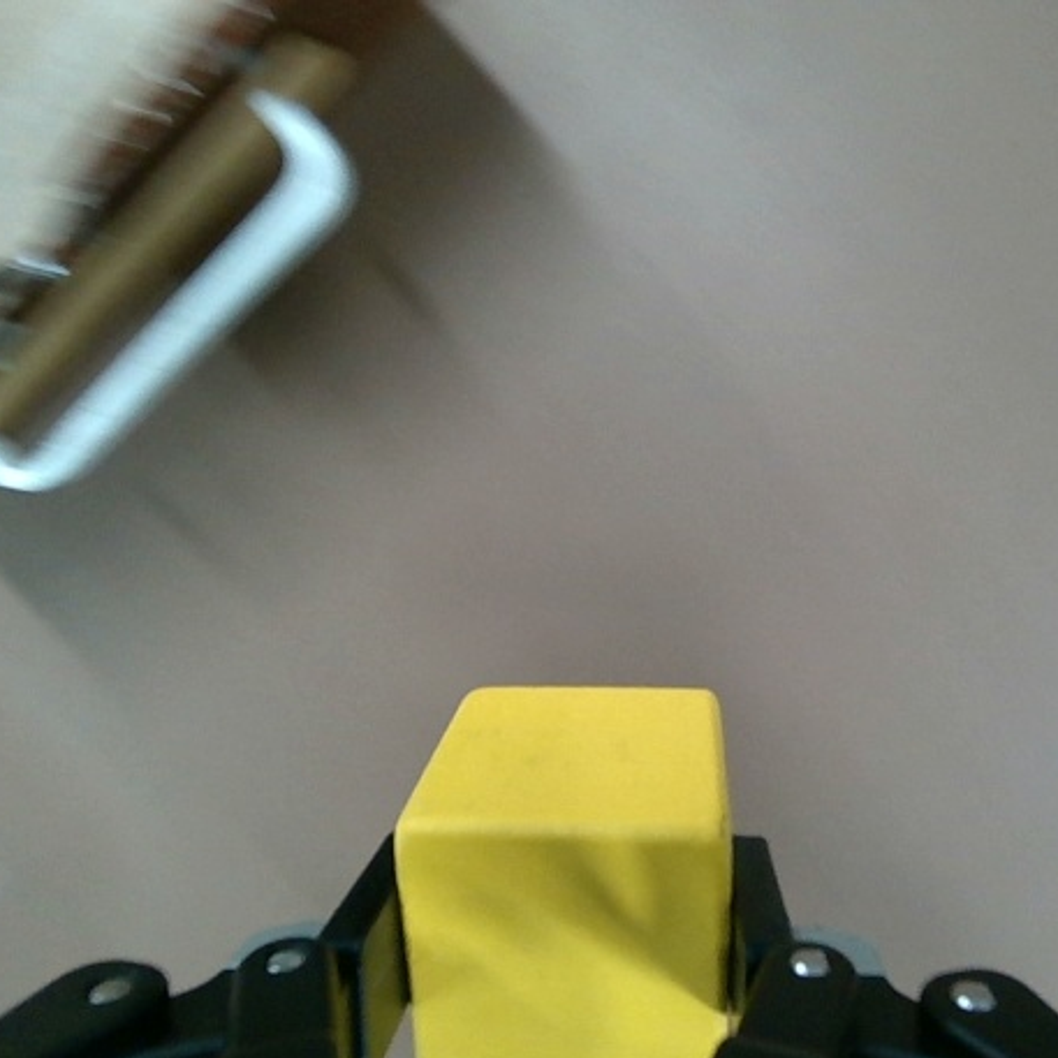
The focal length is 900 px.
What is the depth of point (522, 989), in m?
0.137
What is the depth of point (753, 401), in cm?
42.2
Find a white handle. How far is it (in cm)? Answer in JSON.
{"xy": [313, 195], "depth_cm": 27.4}
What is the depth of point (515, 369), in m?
0.427
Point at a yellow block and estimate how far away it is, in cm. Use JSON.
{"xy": [566, 827], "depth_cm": 13.0}
